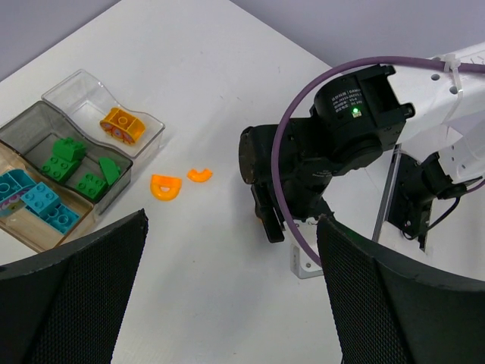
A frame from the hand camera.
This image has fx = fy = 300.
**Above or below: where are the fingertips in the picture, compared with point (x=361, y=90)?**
below

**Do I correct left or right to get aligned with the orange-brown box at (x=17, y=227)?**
left

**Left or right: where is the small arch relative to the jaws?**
left

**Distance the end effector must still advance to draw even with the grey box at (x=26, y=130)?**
about 243 millimetres

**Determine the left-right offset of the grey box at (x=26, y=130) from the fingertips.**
left 307 millimetres

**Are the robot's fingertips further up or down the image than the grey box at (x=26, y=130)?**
down

